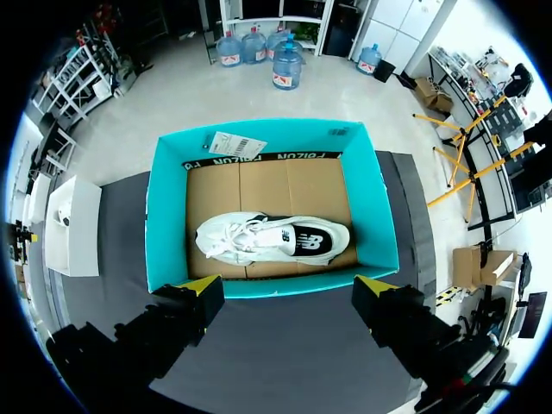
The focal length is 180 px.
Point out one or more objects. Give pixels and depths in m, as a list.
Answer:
- teal shoebox (165, 216): 0.288 m

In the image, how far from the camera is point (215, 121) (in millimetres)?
1339

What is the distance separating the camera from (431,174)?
4.612ft

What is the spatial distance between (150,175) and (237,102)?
5.011 ft

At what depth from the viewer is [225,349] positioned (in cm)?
31.9

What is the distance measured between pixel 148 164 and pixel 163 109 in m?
0.710

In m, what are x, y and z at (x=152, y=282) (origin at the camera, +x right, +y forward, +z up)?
(-0.219, 0.213, -0.112)

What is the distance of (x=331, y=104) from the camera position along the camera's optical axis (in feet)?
4.876

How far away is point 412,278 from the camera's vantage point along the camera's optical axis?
396mm

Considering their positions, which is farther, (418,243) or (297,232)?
(418,243)

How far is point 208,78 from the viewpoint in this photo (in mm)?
1492

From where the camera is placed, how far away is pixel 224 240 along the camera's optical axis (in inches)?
11.87

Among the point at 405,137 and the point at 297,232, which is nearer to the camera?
the point at 297,232

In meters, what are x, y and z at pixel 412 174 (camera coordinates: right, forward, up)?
(0.396, 0.474, 0.121)

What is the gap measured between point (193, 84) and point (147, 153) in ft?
3.131

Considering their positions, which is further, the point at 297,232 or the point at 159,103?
the point at 159,103

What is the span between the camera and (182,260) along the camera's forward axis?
33.4cm

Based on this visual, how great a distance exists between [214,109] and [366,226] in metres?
1.645
